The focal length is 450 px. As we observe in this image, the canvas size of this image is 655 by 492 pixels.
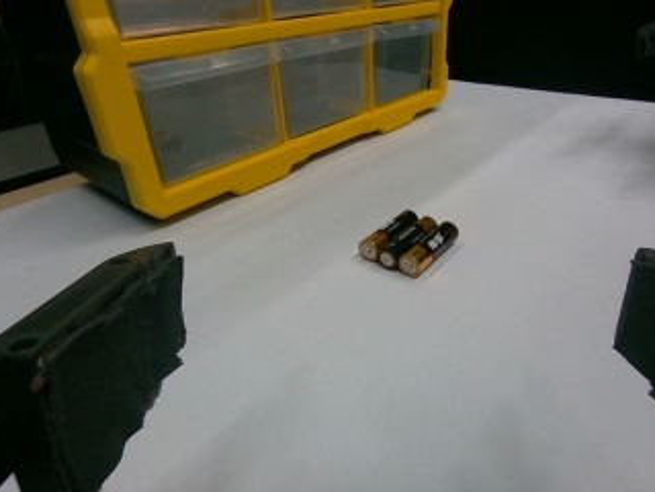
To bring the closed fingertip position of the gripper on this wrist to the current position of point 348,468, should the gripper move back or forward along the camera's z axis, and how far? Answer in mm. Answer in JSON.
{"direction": "forward", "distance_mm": 45}

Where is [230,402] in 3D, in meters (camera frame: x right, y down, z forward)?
(-0.040, 0.065, 0.187)

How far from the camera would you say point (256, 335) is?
221 millimetres

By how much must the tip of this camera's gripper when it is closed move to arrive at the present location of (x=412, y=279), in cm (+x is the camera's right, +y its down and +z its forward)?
(3.1, 1.2, 13.7)

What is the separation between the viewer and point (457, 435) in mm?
165

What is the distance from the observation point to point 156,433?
177mm

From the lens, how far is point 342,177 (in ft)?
1.25

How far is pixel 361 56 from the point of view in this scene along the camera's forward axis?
1.404ft

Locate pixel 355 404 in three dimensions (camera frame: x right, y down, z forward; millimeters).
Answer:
(12, 65, 181)

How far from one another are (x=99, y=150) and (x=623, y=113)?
1.748ft

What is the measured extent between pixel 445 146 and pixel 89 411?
1.366ft

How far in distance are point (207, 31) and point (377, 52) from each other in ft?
0.64

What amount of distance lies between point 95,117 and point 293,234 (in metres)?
0.14

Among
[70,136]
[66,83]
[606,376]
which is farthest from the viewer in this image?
[70,136]

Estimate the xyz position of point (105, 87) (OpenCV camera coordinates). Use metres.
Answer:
(-0.128, -0.092, 0.266)

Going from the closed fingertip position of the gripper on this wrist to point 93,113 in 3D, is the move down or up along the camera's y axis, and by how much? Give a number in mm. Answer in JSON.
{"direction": "up", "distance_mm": 87}

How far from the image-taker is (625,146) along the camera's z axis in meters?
0.40

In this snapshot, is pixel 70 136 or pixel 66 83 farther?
pixel 70 136

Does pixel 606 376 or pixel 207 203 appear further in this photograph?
pixel 207 203

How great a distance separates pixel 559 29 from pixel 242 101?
53.5 centimetres

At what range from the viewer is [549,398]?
0.573 feet

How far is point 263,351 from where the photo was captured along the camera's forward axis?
0.691 ft

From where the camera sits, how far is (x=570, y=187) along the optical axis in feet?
1.10

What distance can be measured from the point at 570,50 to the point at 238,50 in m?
0.54

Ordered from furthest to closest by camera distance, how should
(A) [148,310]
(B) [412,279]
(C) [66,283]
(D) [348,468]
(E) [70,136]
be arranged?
(E) [70,136] > (C) [66,283] > (B) [412,279] > (D) [348,468] > (A) [148,310]

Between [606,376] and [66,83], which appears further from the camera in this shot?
[66,83]

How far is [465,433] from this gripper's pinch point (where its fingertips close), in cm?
9.0
